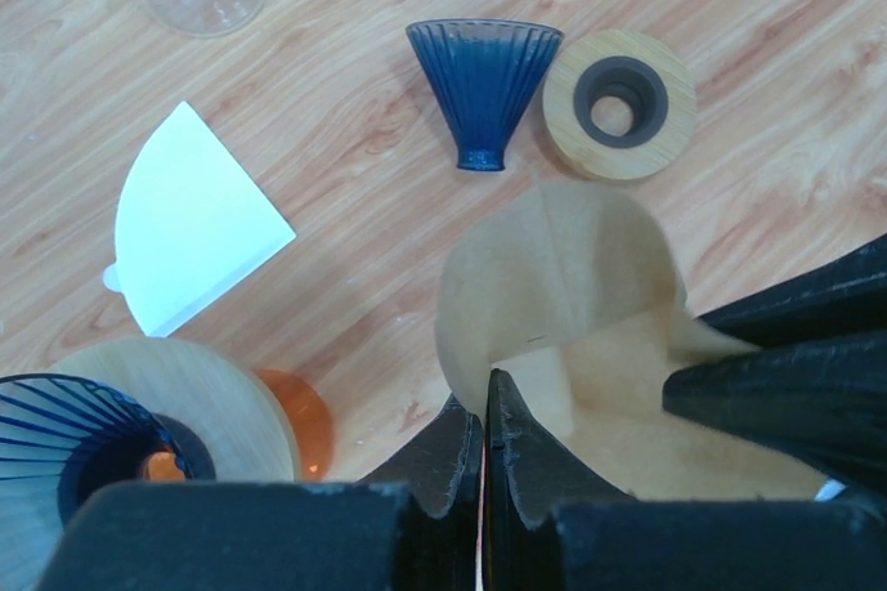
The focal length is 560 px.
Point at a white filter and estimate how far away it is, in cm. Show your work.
Position in the image: (195, 218)
Opposite edges: (103, 281), (241, 168)
Span in the image = sqrt((241 - 103)^2 + (281 - 168)^2) = 178 px
Real span ≈ 11.3 cm
Depth = focal length * real span / span in the image = 560 * 11.3 / 178 = 35.6 cm
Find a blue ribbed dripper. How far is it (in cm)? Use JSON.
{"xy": [13, 446], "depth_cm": 18.9}
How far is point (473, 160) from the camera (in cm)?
34.6
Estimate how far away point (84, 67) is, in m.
0.365
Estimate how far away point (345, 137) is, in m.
0.369
